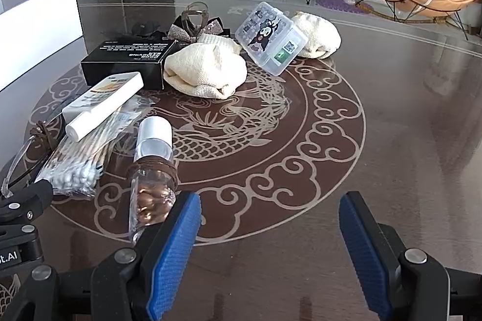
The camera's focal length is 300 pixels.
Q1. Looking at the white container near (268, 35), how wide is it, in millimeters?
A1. About 59 millimeters.

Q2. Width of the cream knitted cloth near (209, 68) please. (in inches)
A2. About 3.2 inches.

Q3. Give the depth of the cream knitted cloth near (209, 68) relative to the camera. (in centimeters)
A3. About 27.0 centimeters.

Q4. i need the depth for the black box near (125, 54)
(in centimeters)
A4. About 29.3 centimeters.

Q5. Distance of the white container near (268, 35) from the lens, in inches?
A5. About 12.4 inches.

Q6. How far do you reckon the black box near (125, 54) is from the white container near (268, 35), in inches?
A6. About 6.2 inches.

